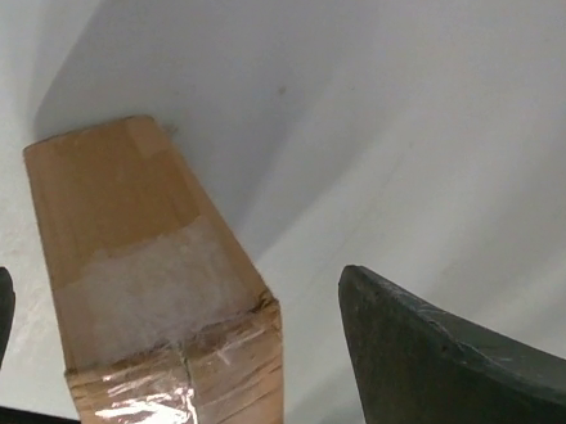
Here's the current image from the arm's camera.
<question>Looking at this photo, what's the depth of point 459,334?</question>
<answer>I'd estimate 103 mm.</answer>
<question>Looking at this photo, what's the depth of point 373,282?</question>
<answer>I'd estimate 135 mm.</answer>
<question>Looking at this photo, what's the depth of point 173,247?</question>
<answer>I'd estimate 214 mm.</answer>
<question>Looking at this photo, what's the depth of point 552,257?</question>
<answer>I'd estimate 538 mm.</answer>
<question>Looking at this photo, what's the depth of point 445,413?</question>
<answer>I'd estimate 96 mm.</answer>
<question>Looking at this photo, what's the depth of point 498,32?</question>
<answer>I'd estimate 372 mm.</answer>
